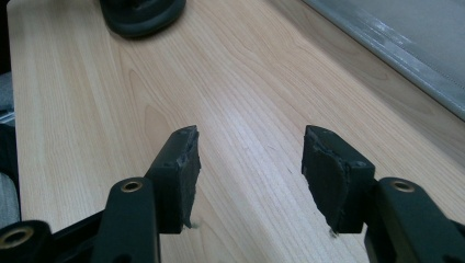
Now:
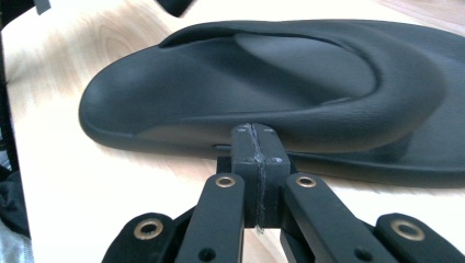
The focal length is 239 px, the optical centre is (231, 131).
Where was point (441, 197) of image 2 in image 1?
hidden
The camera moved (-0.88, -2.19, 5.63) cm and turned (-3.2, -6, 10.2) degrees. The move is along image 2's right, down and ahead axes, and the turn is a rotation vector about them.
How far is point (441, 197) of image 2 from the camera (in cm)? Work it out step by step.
In image 1: hidden, so can't triangulate
Estimated depth ≈ 11.9 cm
